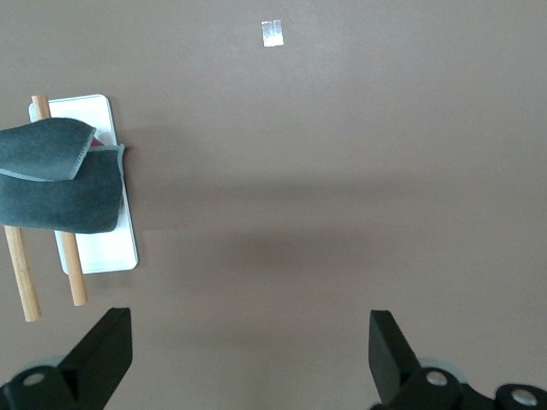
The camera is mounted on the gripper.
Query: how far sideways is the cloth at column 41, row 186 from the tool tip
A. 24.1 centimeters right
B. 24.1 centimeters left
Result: B.
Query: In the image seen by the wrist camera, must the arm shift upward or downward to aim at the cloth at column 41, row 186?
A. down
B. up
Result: B.
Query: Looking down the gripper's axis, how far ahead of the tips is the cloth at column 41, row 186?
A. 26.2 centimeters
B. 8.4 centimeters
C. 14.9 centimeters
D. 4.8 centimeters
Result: A.
